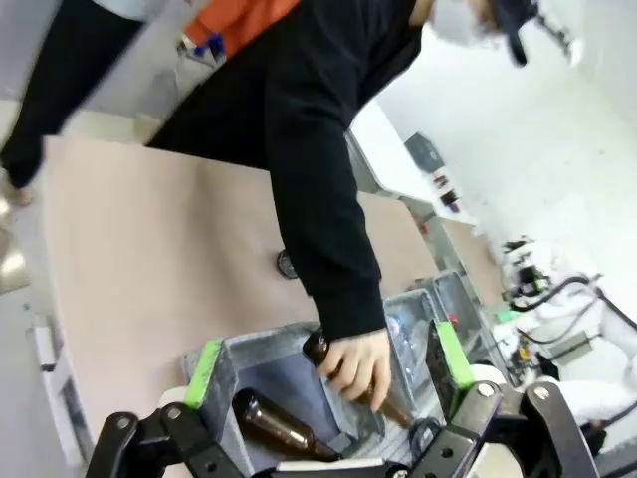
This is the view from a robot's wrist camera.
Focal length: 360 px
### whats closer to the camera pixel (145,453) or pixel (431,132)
pixel (145,453)

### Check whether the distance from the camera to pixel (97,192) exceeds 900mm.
no

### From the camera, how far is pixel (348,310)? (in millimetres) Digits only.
431

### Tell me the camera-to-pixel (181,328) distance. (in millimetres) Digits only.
444

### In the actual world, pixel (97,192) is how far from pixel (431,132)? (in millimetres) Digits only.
3303

